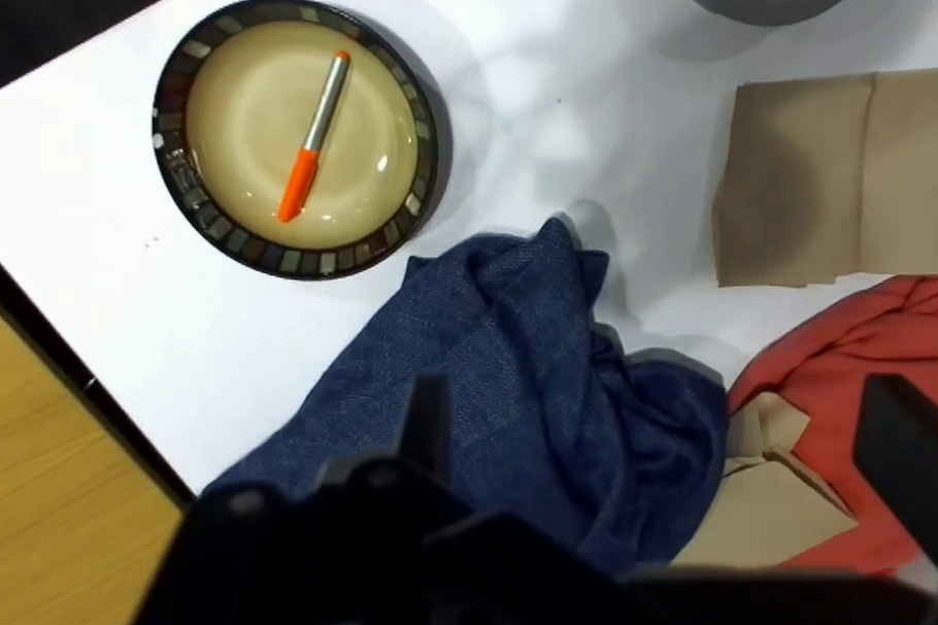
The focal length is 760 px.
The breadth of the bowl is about 20.1 centimeters.
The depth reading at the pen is 57.6 centimeters.
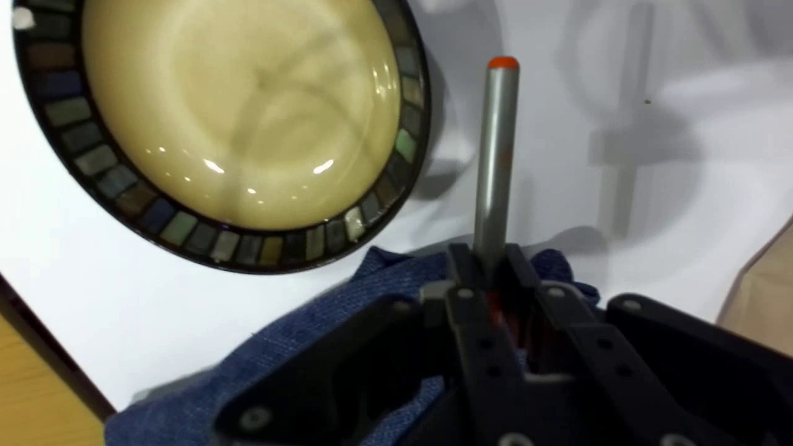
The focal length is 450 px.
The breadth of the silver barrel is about 1.1 centimeters.
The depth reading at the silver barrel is 14.4 centimeters.
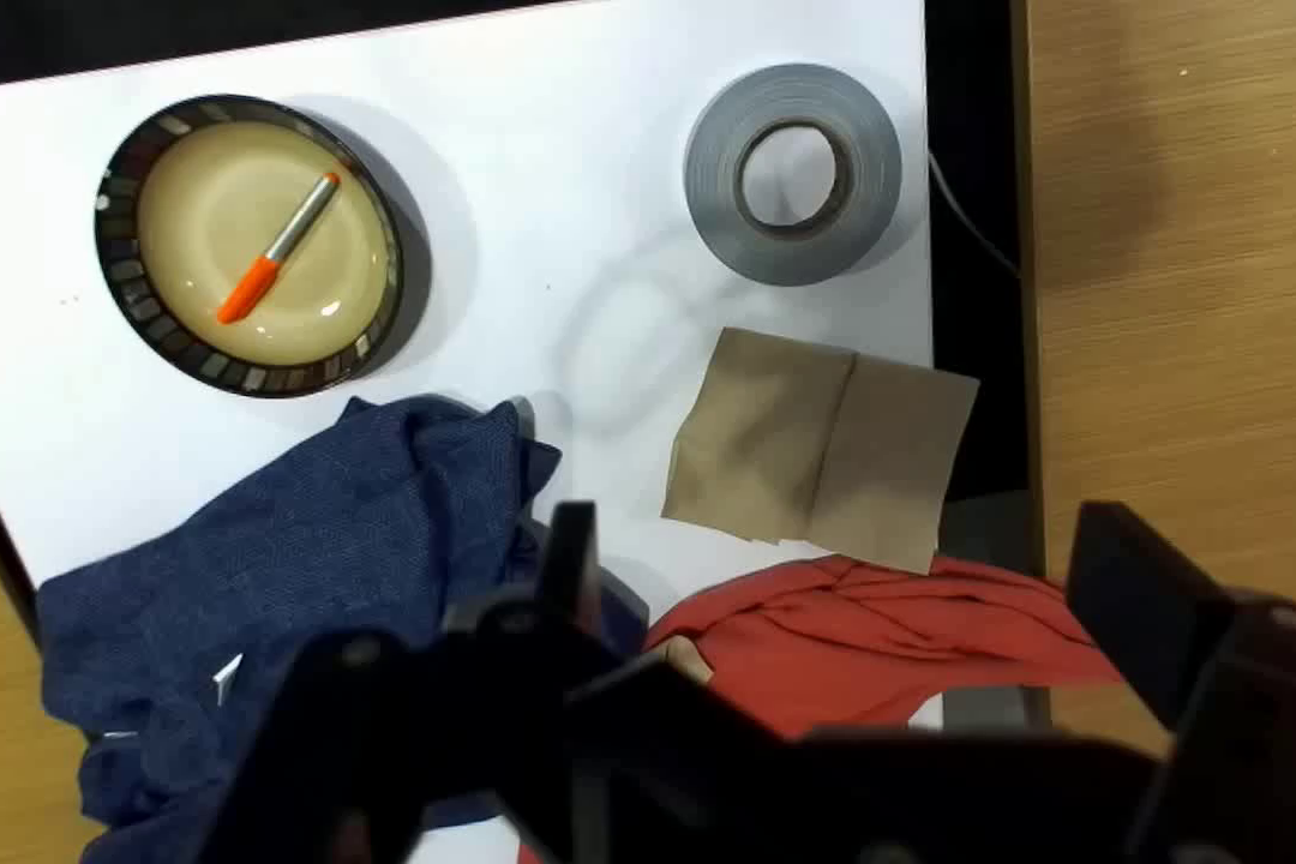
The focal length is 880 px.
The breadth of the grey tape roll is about 15.9 centimeters.
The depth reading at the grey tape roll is 64.8 centimeters.
